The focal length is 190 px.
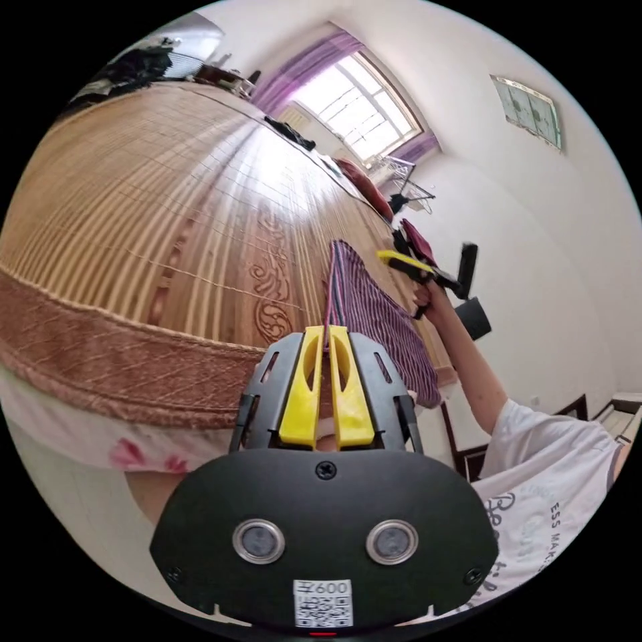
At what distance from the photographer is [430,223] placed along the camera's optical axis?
3372 millimetres

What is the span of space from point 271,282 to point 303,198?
0.40 m

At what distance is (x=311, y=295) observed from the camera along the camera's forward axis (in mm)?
286

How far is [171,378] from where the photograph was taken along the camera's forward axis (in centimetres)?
11.1

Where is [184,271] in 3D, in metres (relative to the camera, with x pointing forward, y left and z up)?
(0.151, 0.139, 0.055)

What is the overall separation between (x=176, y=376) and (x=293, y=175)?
0.69m

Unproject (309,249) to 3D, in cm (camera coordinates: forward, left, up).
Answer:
(35.1, 3.0, 15.3)

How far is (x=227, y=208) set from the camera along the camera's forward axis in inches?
9.11

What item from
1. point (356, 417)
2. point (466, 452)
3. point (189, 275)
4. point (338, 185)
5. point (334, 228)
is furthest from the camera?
point (466, 452)

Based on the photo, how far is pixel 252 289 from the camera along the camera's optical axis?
207mm

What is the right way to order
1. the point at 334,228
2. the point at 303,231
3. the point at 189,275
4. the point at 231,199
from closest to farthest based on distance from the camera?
the point at 189,275 → the point at 231,199 → the point at 303,231 → the point at 334,228

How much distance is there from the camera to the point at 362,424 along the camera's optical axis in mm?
68

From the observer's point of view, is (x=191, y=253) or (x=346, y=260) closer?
(x=191, y=253)

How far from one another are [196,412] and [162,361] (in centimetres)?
4.7

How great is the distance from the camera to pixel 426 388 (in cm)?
41.0

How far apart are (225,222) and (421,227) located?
449.7cm

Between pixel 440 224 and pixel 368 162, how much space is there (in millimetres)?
2440

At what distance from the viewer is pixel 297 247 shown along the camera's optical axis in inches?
12.50

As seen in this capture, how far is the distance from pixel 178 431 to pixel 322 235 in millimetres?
463

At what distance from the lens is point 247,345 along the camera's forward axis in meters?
0.17

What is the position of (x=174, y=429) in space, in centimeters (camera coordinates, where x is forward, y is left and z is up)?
(9.7, 10.8, -7.2)

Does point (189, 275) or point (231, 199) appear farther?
point (231, 199)

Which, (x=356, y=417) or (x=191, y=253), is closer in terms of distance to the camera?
(x=356, y=417)
